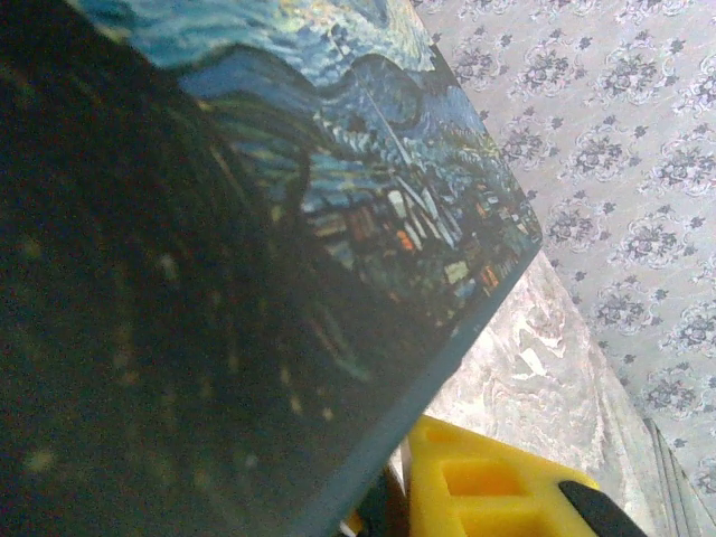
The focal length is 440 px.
**Calculate the distance from pixel column 634, row 192 to the box at column 337, row 224.**
53.6cm

**Depth to the box at column 337, row 224, please.**
6.4cm

**Please tell me the depth of pixel column 658, row 363 as seen from the camera.**
51.8cm

**Give me the depth of pixel column 634, row 192.**
49.3cm

**From the camera's point of view, is pixel column 451, row 397 more than 9cm away? (Y/N)**
Y

**How far off is pixel column 542, row 188 from whoever took this picture?**
53.7cm

**What distance is pixel column 548, row 153 from the camera at?**
52.5cm

**Which has the larger depth value, pixel column 529, row 22 or pixel column 416, row 407?**
pixel column 529, row 22

